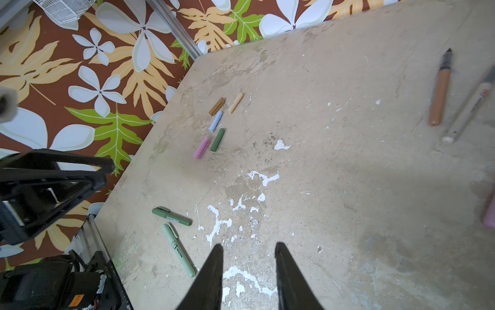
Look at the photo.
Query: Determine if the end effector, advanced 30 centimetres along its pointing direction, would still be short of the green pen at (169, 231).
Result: no
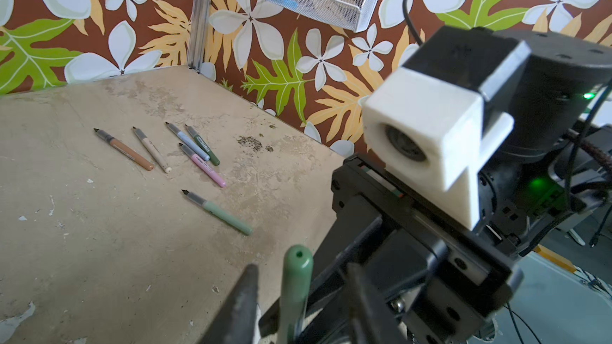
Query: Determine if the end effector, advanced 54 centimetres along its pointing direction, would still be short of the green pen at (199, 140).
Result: no
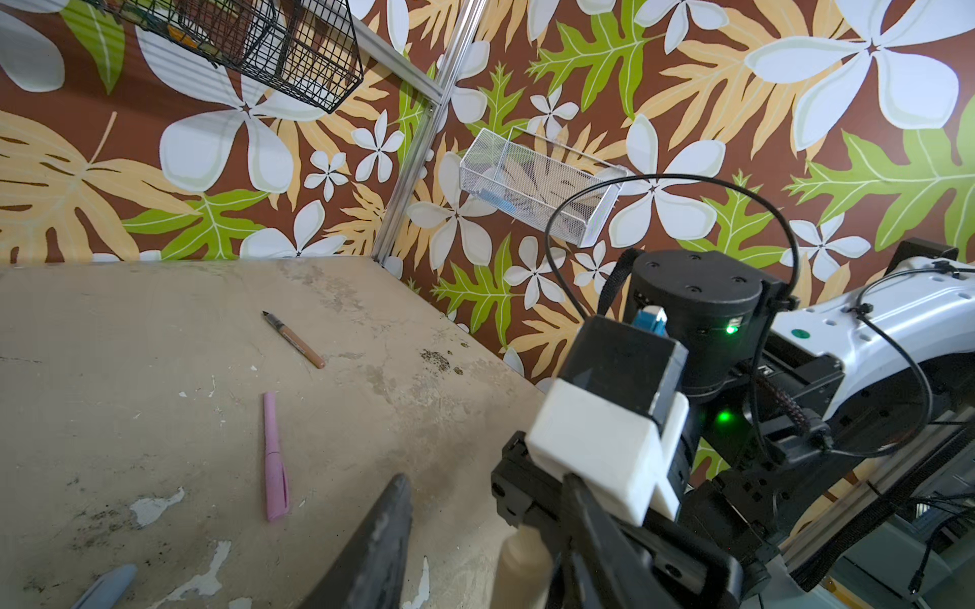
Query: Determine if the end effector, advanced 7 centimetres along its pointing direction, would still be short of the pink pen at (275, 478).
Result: yes
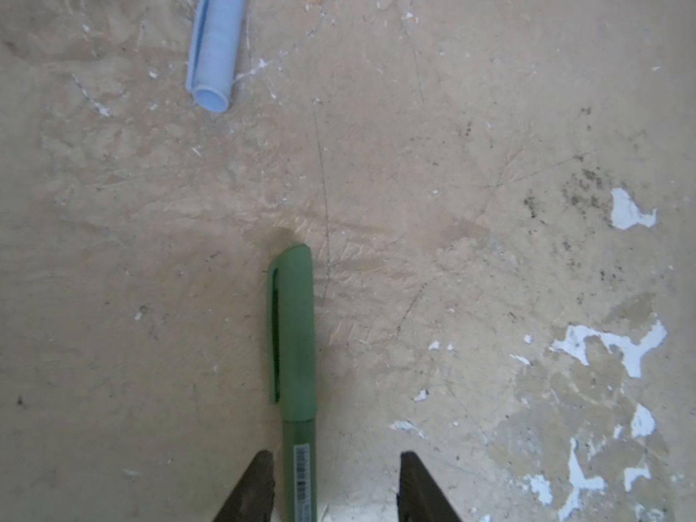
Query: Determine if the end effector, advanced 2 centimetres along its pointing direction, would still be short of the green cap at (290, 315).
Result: yes
